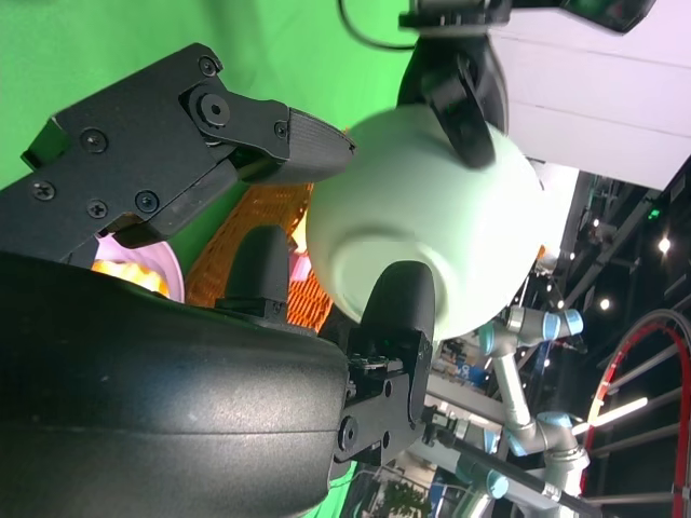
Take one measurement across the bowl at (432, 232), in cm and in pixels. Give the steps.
Physical span: about 17.1 cm
Edges: (313, 191), (536, 255)
Apparent span = sqrt((536 - 313)^2 + (255 - 191)^2) = 232 px
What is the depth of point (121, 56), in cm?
28.2
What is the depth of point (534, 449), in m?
1.409
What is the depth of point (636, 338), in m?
4.558
